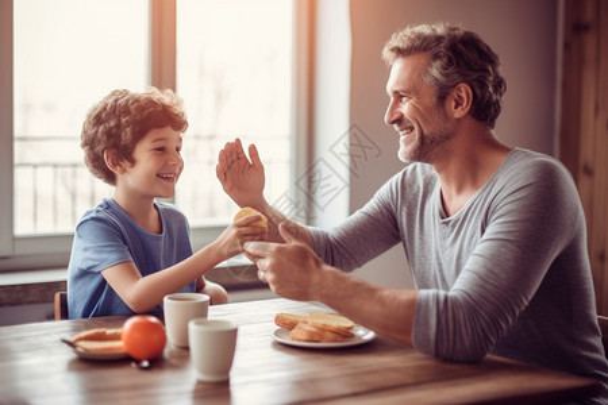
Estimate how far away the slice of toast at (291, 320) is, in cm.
154.9
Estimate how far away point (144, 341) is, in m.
1.287
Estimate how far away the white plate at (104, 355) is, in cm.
128.9
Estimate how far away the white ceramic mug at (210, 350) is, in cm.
118.9
